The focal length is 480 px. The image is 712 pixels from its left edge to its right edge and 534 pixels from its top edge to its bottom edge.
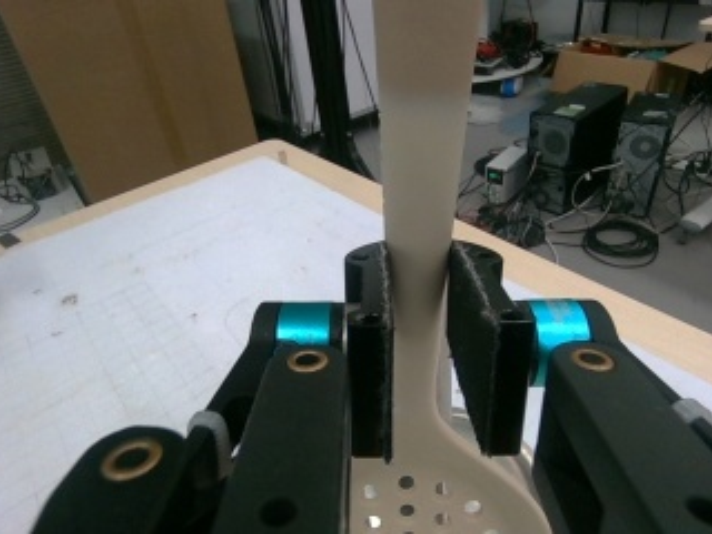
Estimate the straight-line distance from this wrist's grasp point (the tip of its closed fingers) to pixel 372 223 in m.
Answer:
0.466

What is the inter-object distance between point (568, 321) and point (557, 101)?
1.748 metres

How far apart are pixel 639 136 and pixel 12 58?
7.977 ft

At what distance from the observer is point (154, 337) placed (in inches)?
17.95

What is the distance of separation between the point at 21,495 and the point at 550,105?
1664 mm

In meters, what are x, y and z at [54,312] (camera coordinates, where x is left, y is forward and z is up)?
(0.313, 0.506, -0.047)

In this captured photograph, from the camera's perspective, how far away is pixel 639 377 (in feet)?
0.209

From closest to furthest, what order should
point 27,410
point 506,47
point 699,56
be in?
point 27,410 < point 699,56 < point 506,47

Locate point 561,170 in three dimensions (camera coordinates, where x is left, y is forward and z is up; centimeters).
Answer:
(-68.4, 158.1, 32.1)

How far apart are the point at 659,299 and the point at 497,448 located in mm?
1465

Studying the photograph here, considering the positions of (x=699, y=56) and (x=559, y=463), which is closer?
(x=559, y=463)

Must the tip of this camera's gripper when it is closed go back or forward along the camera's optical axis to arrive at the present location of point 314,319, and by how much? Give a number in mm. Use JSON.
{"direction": "back", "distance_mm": 25}

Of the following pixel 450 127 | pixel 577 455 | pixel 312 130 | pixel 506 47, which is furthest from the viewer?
pixel 506 47

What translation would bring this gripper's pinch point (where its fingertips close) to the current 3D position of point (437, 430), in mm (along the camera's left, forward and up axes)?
(-11, 22, -37)

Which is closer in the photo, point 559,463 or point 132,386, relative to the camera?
point 559,463

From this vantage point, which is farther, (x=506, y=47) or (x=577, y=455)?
(x=506, y=47)

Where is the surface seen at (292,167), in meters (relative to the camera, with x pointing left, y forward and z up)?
(0.100, 0.775, 0.158)

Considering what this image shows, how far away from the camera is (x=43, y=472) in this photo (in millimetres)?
351

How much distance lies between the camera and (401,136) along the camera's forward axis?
9.1cm

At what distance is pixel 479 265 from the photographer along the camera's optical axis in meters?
0.095

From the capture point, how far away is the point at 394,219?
0.101 meters

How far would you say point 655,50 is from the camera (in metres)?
2.197

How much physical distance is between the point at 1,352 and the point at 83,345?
8.3 cm

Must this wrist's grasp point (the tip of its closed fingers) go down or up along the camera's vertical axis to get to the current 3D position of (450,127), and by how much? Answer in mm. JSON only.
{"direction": "up", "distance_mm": 34}

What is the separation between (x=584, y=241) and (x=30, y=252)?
147.5 centimetres

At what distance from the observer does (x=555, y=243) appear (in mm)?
1557

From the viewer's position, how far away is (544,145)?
158.4 centimetres
